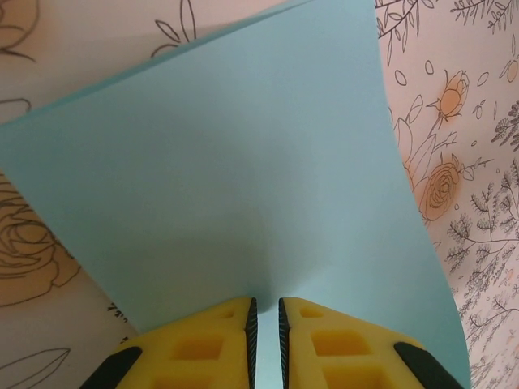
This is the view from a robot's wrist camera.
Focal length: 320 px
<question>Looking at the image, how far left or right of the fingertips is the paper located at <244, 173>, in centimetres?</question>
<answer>left 0.6 cm</answer>
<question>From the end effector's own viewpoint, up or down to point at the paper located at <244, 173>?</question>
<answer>up</answer>
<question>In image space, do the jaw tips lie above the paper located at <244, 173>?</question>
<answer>no</answer>
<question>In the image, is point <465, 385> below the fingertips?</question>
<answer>yes</answer>
